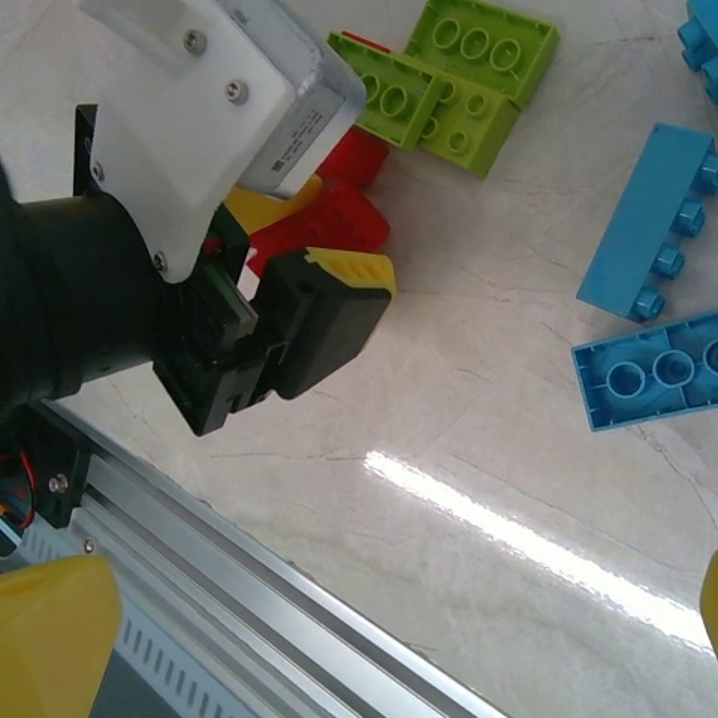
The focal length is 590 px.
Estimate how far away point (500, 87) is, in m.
0.243
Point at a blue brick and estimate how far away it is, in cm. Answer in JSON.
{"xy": [679, 168], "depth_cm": 19.0}
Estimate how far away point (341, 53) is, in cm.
26.3
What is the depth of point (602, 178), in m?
0.233
